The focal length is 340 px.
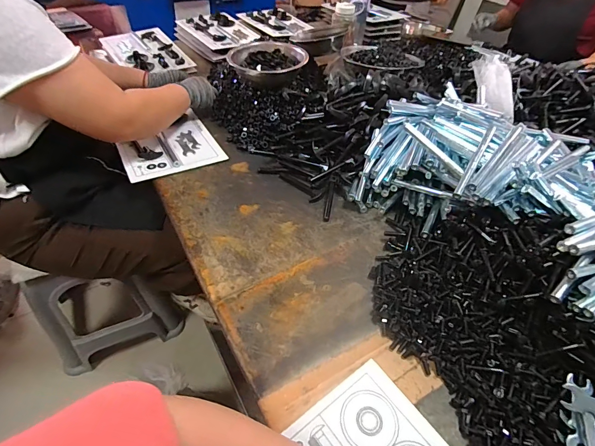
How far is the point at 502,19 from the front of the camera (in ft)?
5.495

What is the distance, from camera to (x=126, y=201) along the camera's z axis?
2.544ft

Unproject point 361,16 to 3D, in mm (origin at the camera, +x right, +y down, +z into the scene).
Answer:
(254, -813, 1345)

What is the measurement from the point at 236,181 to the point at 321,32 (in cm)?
60.2

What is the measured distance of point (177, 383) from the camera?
77.7cm

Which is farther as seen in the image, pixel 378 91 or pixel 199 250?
pixel 378 91

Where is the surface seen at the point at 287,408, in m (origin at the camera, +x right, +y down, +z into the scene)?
(-0.014, 0.244, 0.448)

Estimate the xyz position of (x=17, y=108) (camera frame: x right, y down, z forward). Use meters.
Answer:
(-0.531, -0.217, 0.648)

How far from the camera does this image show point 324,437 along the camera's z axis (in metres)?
0.424

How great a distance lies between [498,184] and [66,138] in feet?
2.795

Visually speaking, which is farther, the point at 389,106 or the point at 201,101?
the point at 201,101

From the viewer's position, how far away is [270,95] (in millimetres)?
915

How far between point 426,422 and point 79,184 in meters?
0.838

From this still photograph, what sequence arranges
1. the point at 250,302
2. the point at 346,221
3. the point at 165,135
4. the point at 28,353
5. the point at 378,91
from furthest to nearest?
the point at 28,353
the point at 165,135
the point at 378,91
the point at 346,221
the point at 250,302

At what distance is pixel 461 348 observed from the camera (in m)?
0.496

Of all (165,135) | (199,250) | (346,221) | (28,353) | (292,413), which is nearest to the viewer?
(292,413)

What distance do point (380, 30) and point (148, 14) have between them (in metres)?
1.413

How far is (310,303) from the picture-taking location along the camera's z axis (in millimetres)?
564

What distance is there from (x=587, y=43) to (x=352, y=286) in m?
1.669

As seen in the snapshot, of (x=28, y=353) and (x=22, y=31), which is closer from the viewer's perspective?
(x=22, y=31)

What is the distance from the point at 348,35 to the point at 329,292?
3.328ft

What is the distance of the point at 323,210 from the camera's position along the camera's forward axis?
0.722 meters

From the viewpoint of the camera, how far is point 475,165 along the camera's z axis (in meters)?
0.603
